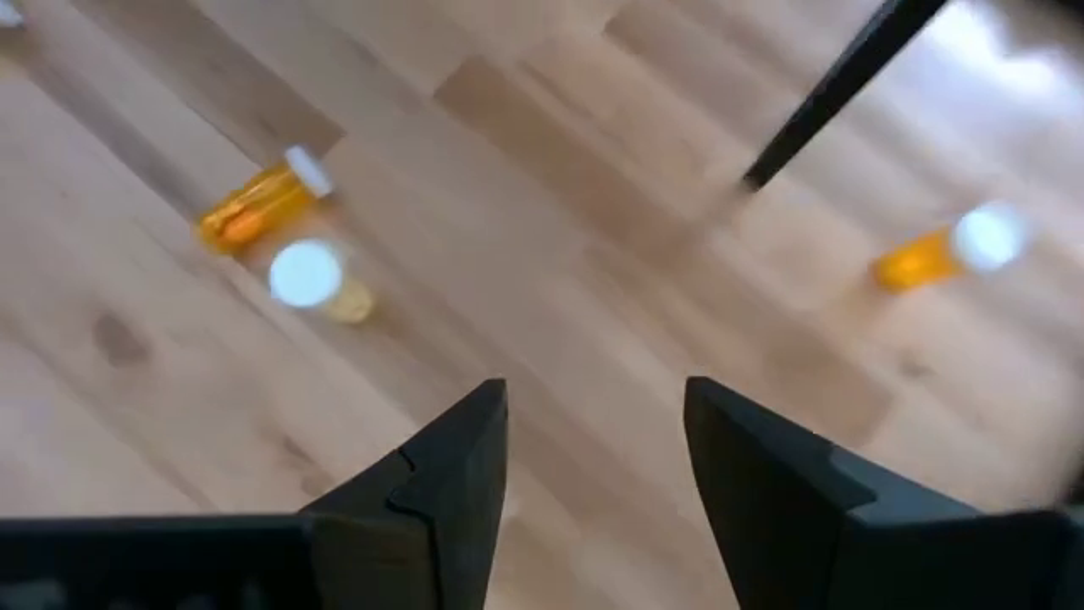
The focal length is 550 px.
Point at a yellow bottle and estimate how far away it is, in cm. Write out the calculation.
Position in the image: (288, 187)
Opposite edges: (212, 246), (319, 163)
Apparent span = sqrt((319 - 212)^2 + (246 - 163)^2) = 135 px
Real span ≈ 6.6 cm
Depth = focal length * real span / apparent span = 550 * 6.6 / 135 = 26.9 cm
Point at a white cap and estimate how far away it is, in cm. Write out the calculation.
Position in the image: (307, 268)
Opposite edges: (269, 286), (339, 263)
Apparent span = sqrt((339 - 269)^2 + (286 - 263)^2) = 74 px
Real span ≈ 2.8 cm
Depth = focal length * real span / apparent span = 550 * 2.8 / 74 = 20.8 cm
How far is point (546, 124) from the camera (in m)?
0.298
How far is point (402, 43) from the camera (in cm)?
30.4
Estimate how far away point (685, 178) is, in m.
0.295
